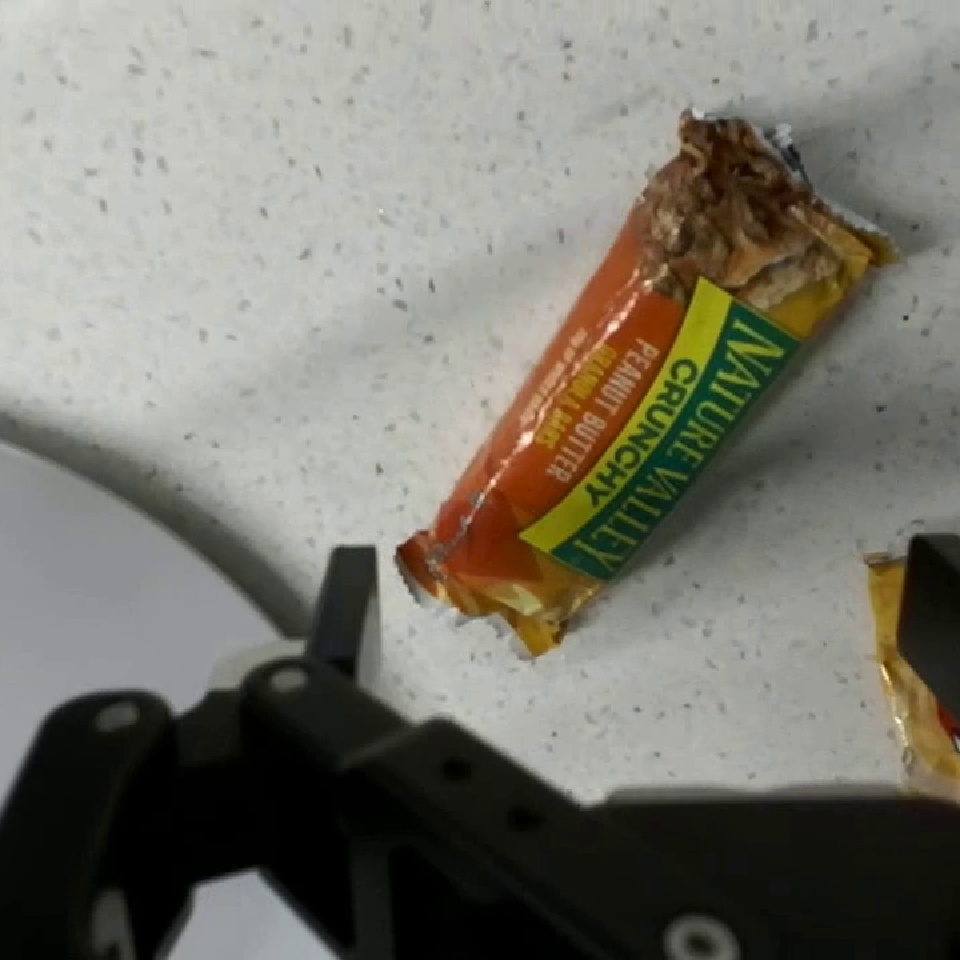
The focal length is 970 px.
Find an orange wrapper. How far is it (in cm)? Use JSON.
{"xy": [736, 262], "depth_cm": 18.5}
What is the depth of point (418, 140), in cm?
20.5
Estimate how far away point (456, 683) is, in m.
0.257
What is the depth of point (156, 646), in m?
0.247
